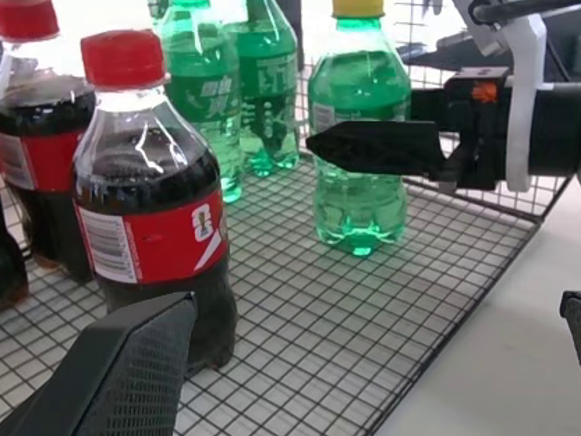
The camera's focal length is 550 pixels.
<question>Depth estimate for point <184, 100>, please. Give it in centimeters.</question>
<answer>36.3 centimeters</answer>
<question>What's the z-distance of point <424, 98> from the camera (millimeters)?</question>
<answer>306 millimeters</answer>
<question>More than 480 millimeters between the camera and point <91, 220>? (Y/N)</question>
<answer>N</answer>
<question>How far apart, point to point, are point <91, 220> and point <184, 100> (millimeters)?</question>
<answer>161 millimeters</answer>
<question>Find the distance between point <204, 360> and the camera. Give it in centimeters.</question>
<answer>25.6 centimeters</answer>
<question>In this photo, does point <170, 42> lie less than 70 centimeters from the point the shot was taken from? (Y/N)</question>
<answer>Y</answer>
